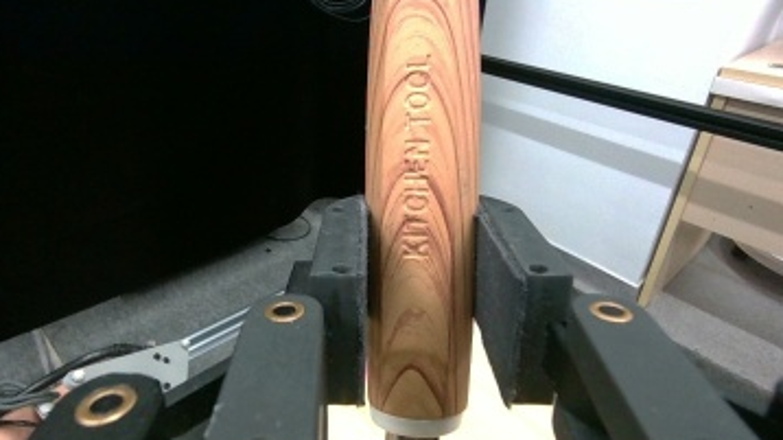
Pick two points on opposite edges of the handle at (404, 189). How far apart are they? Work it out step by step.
Real size ≈ 2.3 cm
Edges: (365, 188), (474, 191)
Size in pixels = sqrt((474 - 365)^2 + (191 - 188)^2) = 109 px
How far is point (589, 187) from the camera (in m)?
1.436
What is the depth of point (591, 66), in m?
1.317
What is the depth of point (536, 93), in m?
1.469
